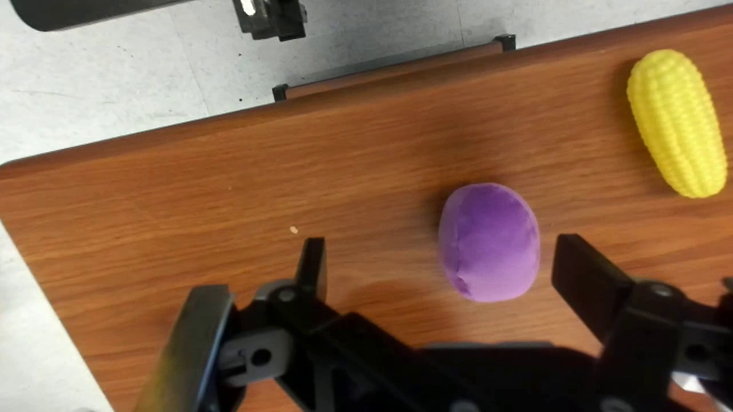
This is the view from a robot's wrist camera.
I need to know: is the surface at <497, 94> nearer the camera than the surface at <205, 312> is?
nope
Find the distance between the surface at <352, 376> and the camera. Answer in a sentence.
The surface at <352, 376> lies at roughly 3.4 in from the camera.
Is the surface at <119, 260> farther from the camera than the surface at <482, 265>, or is it the other way around? Answer in a sentence.
Between the surface at <119, 260> and the surface at <482, 265>, the more distant from the lens is the surface at <119, 260>.
Guess how far the surface at <14, 376> is from the lens. Answer in a sentence.
The depth of the surface at <14, 376> is 47.7 in.
For this image, determine the depth of the surface at <404, 340>. Answer in a sentence.
Relative to the camera, the surface at <404, 340> sits at a depth of 12.1 in.
